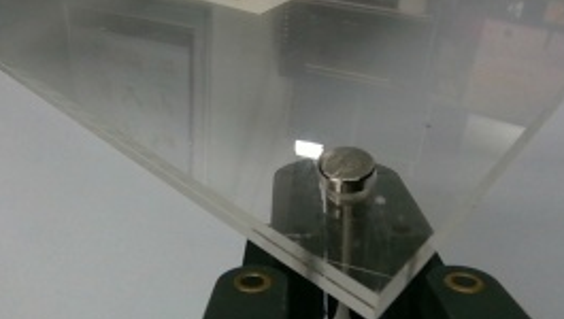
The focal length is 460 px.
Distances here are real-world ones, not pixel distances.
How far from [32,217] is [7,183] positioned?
0.091 ft

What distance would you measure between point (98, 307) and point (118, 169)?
0.057 m

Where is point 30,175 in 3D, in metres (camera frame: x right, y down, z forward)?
(-0.100, 0.007, 0.187)

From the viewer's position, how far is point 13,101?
0.749 feet

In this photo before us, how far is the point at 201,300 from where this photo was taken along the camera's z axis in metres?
0.131

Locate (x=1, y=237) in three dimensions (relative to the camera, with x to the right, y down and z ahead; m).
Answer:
(-0.101, 0.028, 0.167)

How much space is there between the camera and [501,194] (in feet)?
0.489

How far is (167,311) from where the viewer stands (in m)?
0.131

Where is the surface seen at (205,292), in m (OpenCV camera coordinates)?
(-0.022, 0.038, 0.132)

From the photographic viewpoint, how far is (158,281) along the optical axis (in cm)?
13.8

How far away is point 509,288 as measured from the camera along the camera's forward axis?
0.127 m

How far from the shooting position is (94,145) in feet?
0.624

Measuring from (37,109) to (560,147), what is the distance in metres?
0.220

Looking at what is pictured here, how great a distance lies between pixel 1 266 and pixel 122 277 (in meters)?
0.049

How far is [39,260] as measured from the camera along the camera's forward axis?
155 mm

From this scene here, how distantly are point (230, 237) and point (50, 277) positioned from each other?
6.1 cm

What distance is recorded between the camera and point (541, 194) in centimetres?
14.6

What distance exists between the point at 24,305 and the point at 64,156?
0.216 feet
